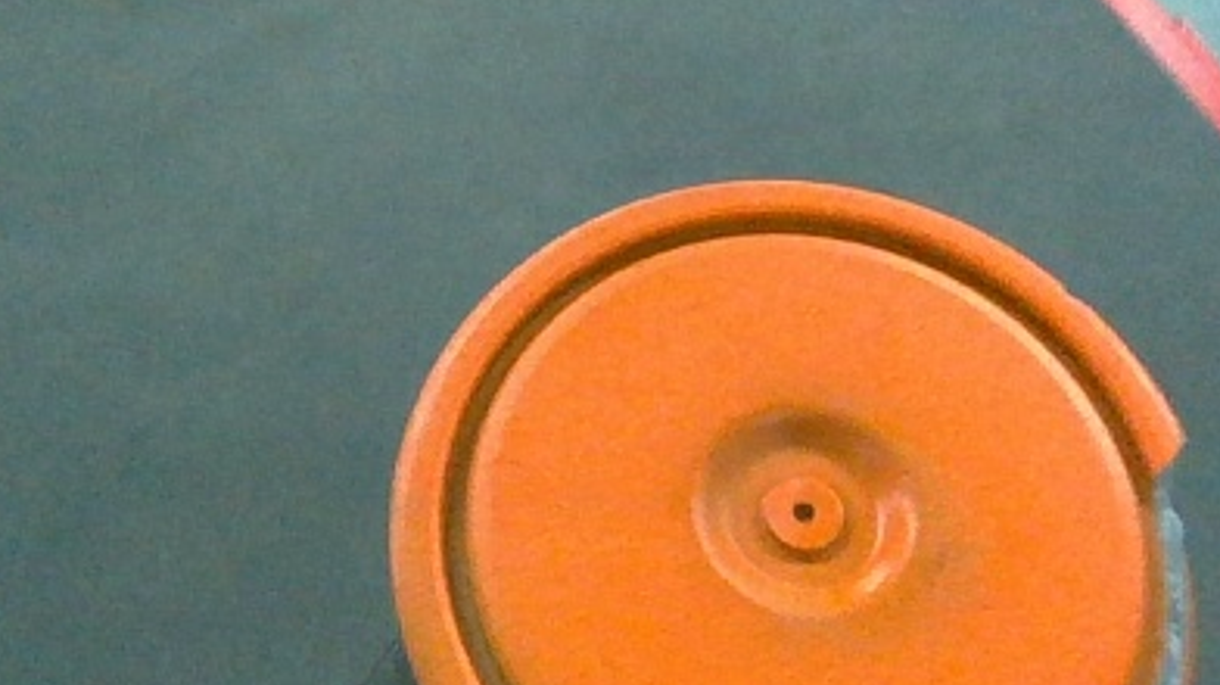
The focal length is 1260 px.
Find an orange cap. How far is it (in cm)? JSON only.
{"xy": [779, 549], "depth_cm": 6.7}
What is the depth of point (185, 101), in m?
0.671
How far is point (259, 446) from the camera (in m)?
0.451
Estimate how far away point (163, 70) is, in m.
0.702
